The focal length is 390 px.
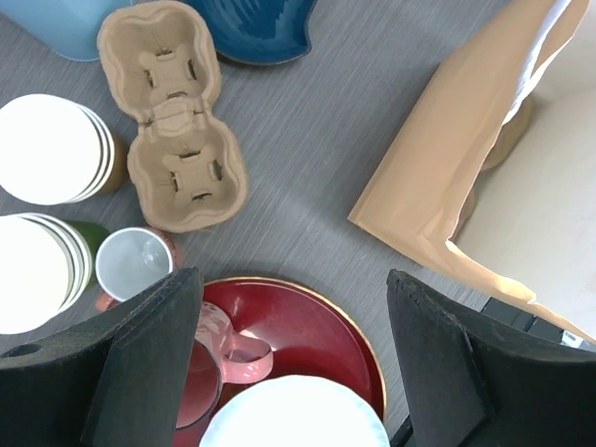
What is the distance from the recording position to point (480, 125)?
0.222 metres

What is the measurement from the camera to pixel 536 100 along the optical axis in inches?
15.93

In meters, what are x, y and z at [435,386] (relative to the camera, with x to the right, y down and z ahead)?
(0.034, 0.041, 0.097)

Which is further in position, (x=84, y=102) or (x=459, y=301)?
(x=459, y=301)

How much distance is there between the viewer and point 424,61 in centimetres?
44.4

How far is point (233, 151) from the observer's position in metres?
0.373

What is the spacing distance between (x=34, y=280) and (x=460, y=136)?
0.318 meters

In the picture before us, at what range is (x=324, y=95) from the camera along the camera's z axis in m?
0.440

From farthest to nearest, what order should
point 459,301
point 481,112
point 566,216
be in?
point 459,301
point 566,216
point 481,112

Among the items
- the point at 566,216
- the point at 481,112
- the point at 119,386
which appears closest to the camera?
the point at 119,386

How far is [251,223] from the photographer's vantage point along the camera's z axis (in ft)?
1.451

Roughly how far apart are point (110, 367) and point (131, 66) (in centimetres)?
38.2

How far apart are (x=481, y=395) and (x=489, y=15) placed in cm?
49.6

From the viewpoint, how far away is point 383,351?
456mm

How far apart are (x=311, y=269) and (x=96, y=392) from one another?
38.0 cm

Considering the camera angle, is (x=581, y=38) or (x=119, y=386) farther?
(x=581, y=38)

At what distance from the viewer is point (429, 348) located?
3.96 inches

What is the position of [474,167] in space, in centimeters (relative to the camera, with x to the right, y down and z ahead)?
(9.1, -2.9, 20.0)

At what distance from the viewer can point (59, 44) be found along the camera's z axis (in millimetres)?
384

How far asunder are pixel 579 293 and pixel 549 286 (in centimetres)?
2.5

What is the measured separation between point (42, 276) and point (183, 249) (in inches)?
6.22

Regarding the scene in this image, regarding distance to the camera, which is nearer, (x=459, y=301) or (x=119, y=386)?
(x=119, y=386)

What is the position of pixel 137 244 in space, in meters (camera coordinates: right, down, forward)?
(-0.145, 0.019, 0.355)
